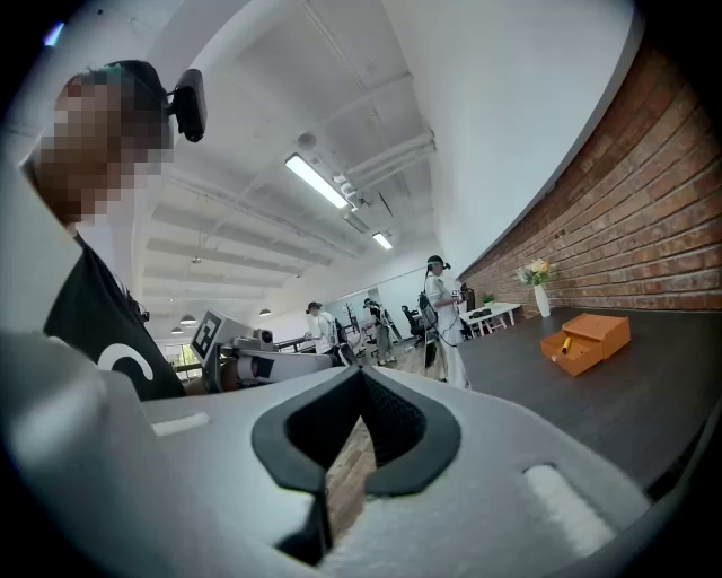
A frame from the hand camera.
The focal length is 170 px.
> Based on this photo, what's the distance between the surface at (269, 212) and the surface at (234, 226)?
90.5cm
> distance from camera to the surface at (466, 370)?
65.7cm
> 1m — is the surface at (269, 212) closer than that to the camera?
Nope
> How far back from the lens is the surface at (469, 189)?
135.7cm
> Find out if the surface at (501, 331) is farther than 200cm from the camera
Nope
